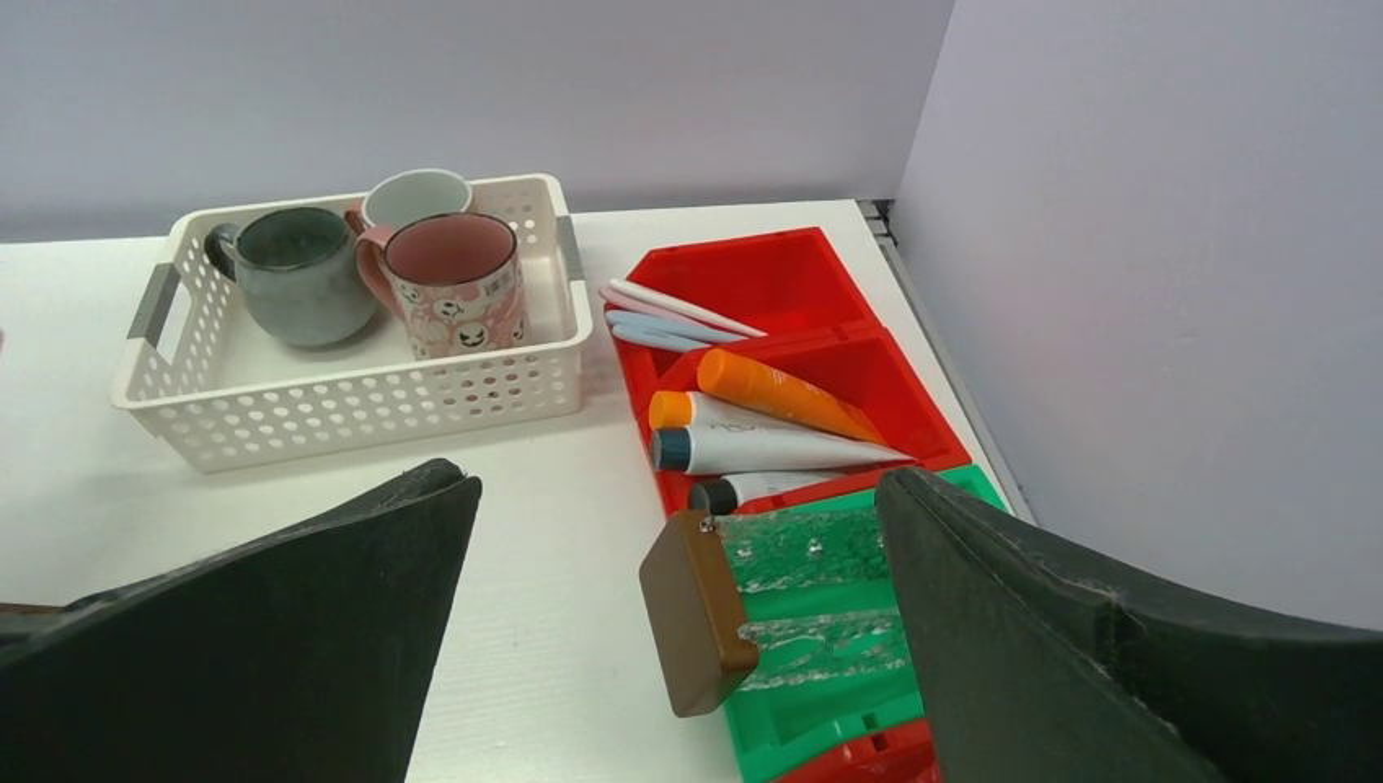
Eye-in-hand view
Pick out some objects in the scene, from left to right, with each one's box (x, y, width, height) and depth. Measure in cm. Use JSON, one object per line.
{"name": "white plastic basket", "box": [113, 175, 479, 298], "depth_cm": 51.3}
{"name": "dark green mug", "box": [205, 207, 173, 140], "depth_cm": 49.8}
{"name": "white mug", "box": [346, 168, 127, 65], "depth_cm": 53.3}
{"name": "pink mug", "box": [356, 214, 171, 145], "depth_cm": 44.2}
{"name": "toothbrush", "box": [612, 325, 97, 27], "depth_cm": 51.5}
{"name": "red plastic bin", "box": [615, 227, 264, 187], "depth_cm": 59.2}
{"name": "white tube", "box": [647, 392, 170, 40], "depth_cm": 44.5}
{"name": "white tube", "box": [651, 424, 261, 51], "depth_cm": 42.5}
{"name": "red plastic bin", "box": [654, 326, 316, 188], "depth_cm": 49.6}
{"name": "white tube", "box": [688, 471, 157, 43], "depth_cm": 40.8}
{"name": "orange tube", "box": [696, 349, 191, 96], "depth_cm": 43.4}
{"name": "green plastic bin", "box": [722, 465, 284, 318], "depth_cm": 34.6}

